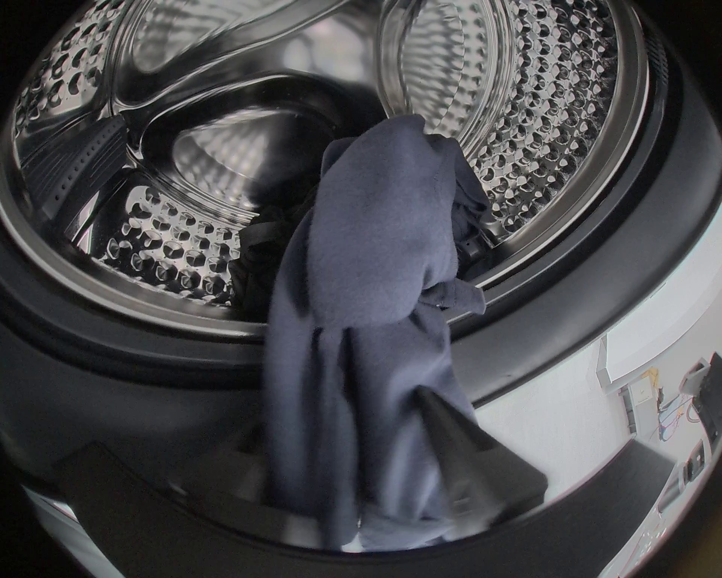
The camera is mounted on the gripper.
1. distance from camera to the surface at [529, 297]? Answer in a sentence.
Its depth is about 11.1 cm.
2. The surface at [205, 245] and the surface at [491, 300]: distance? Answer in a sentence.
It's about 30.4 cm.
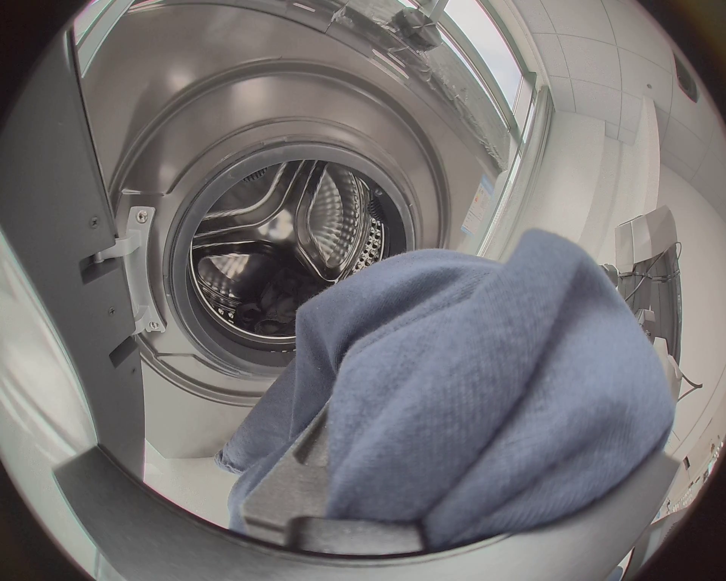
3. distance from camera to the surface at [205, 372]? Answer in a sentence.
Its depth is about 20.7 cm.
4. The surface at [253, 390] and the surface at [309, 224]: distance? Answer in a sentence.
It's about 37.7 cm.
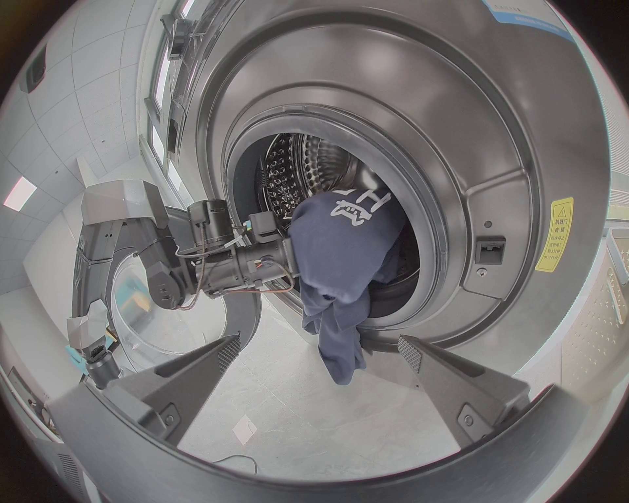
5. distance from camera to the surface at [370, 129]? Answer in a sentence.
Its depth is about 9.1 cm.
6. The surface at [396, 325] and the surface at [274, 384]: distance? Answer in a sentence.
It's about 56.3 cm.
